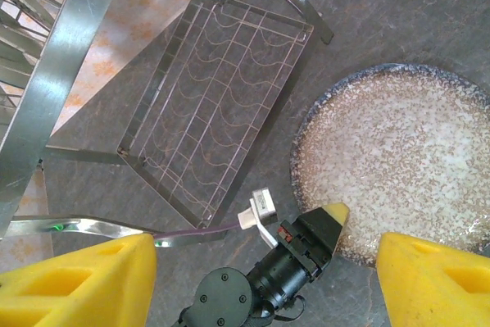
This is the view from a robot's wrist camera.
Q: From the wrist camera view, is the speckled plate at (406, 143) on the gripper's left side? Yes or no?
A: no
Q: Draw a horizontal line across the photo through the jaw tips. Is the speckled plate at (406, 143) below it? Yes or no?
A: no
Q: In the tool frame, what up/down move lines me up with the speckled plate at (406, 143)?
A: down by 5.2 inches
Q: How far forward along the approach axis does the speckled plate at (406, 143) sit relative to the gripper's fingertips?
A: 12.0 inches
